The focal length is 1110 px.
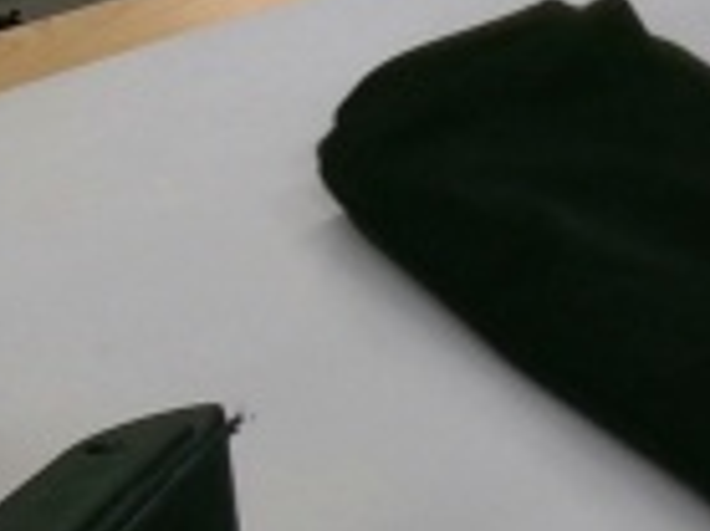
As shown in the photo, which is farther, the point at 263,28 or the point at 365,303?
the point at 263,28

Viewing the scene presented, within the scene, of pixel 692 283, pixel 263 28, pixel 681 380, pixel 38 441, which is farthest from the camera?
pixel 263 28

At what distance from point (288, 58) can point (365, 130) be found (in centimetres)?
11.2

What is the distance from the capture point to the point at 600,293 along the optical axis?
0.893ft

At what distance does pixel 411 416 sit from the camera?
28.1 cm

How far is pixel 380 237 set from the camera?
1.056ft

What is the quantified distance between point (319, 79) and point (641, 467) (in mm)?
219

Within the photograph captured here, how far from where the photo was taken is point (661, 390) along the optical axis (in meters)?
0.249

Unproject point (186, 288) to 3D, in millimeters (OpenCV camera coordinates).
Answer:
(-46, 7, 336)

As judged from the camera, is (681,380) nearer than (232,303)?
Yes

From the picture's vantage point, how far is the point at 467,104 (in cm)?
33.8

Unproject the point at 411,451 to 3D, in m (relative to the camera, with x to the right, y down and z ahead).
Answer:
(0.014, 0.045, 0.272)

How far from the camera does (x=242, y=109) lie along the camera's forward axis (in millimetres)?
413

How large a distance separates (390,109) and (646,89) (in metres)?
0.078

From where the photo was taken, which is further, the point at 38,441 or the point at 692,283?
the point at 38,441

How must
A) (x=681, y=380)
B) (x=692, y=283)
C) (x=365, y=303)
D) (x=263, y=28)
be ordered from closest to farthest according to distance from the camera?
(x=681, y=380) → (x=692, y=283) → (x=365, y=303) → (x=263, y=28)

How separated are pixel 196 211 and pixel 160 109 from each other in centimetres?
6.7

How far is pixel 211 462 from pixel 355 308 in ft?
0.742

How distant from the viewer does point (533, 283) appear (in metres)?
0.282

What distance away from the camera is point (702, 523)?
239 mm

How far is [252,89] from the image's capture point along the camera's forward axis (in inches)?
16.66

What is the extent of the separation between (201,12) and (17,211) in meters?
0.178

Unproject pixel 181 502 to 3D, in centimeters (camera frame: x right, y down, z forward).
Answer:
(-1.3, 1.8, 8.8)
